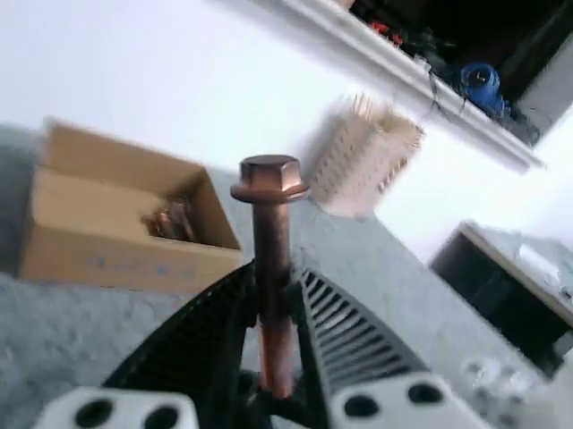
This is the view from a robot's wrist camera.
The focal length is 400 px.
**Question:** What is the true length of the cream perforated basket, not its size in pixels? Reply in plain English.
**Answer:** 7.0 inches, roughly.

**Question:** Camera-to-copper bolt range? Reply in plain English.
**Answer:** The copper bolt sits about 4.6 inches away.

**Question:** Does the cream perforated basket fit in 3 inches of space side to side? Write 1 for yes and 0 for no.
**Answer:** 0

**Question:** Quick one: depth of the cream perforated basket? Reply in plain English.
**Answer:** The camera is 22.5 inches from the cream perforated basket.

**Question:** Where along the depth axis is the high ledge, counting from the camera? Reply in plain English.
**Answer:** I'd say 21.5 inches.

